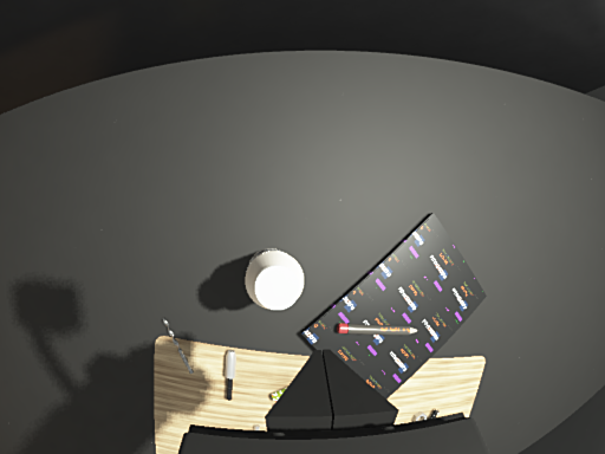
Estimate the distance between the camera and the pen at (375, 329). 30.4 cm
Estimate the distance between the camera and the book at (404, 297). 32.1 cm
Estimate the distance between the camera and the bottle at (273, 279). 20.2 cm
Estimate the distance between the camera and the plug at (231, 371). 29.2 cm
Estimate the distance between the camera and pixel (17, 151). 26.8 cm
